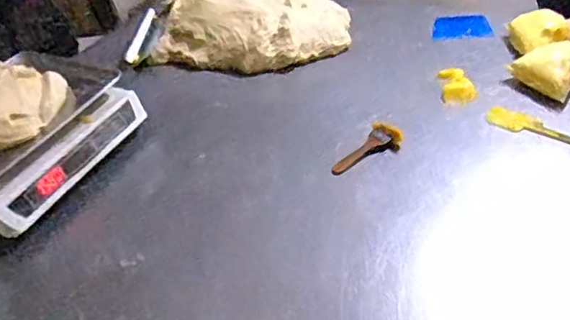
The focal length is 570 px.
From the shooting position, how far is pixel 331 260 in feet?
2.548

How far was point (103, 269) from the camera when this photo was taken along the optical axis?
83.1cm

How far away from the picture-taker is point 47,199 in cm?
91.2

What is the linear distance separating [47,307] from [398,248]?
468mm

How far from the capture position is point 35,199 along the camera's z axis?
2.946ft

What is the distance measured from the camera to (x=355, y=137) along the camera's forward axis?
37.90 inches

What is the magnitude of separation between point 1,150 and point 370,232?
557 millimetres

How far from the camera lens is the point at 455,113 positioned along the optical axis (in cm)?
97.5

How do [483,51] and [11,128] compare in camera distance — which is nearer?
[11,128]

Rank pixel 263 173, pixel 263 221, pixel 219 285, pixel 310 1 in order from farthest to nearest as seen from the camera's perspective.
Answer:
pixel 310 1
pixel 263 173
pixel 263 221
pixel 219 285

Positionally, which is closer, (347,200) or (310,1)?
(347,200)

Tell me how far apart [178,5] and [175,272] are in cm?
64.2

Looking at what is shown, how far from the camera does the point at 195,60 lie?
3.928ft

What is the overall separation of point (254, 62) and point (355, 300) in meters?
0.575

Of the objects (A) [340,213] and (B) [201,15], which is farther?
(B) [201,15]

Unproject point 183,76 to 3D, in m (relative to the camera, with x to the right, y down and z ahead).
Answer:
(-0.198, -0.166, 1.209)

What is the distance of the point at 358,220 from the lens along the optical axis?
829mm

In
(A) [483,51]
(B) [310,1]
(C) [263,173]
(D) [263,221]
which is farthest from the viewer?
(B) [310,1]

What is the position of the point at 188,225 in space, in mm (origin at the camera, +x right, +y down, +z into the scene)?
(-139, 98, 873)

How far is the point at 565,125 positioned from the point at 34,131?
851mm

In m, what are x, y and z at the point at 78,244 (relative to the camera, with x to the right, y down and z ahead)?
(-0.292, 0.124, 0.874)

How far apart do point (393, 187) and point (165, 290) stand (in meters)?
0.365

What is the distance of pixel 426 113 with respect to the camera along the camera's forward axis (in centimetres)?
98.4
